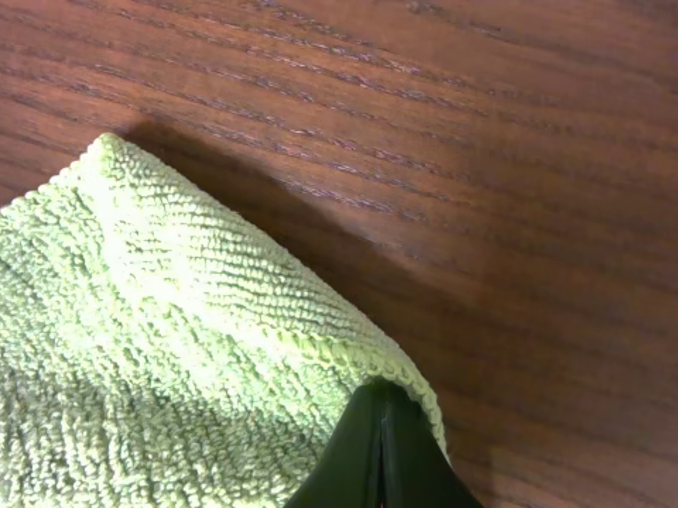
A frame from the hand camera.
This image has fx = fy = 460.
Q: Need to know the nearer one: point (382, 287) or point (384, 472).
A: point (384, 472)
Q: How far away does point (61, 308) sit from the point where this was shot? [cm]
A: 10.8
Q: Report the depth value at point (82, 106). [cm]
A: 10.5
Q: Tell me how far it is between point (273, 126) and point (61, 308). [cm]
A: 6.4
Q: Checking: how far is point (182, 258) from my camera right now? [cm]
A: 9.8
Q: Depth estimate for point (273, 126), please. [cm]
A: 9.6
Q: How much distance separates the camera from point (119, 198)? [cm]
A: 10.1
